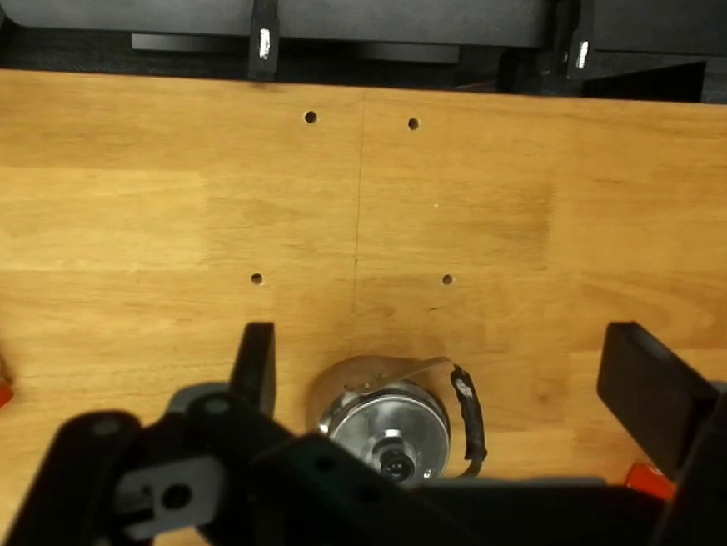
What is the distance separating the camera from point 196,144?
455 millimetres

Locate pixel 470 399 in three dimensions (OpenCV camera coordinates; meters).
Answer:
(0.088, 0.105, 0.510)

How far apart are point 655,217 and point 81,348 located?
49.0 centimetres

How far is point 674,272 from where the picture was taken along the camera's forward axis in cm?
55.4

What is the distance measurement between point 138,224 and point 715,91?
1480 mm

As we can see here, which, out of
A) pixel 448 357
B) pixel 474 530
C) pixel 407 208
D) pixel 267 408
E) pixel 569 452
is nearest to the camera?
pixel 474 530

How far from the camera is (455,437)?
55.4 centimetres

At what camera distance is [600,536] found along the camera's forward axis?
3.39 inches

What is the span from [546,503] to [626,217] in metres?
0.490

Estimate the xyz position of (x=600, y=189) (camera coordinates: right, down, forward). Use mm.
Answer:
(197, -70, 523)

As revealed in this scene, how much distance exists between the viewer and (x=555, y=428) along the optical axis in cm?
57.0

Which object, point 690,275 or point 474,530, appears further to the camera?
point 690,275

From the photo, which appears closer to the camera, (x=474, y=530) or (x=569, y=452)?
(x=474, y=530)

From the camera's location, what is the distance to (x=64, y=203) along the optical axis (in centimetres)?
44.7

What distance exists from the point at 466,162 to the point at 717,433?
16.21 inches

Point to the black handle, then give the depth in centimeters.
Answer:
(470, 418), 50.9 centimeters

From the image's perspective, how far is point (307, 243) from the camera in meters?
0.487

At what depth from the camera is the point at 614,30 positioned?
0.501 metres
